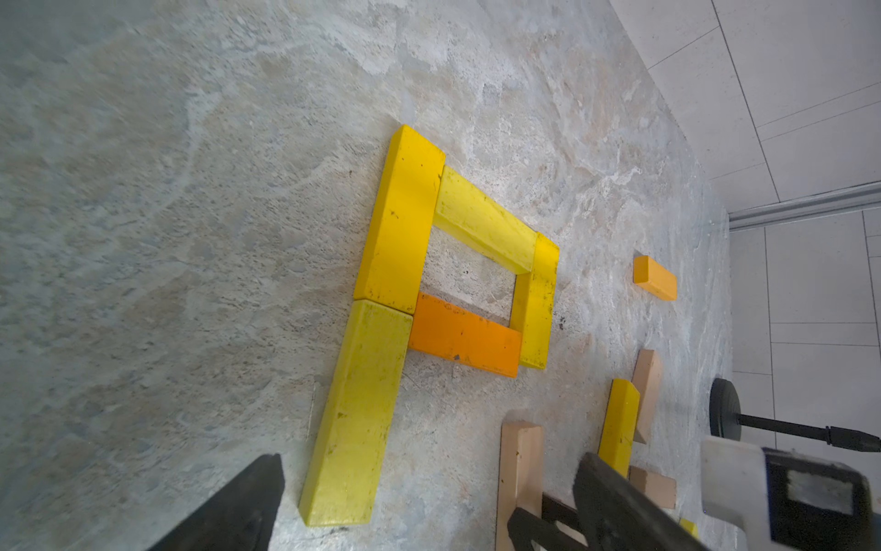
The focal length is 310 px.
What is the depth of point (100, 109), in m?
0.102
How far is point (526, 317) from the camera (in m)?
0.205
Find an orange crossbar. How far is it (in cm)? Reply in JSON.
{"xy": [462, 335], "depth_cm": 17.0}
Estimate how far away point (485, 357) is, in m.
0.179
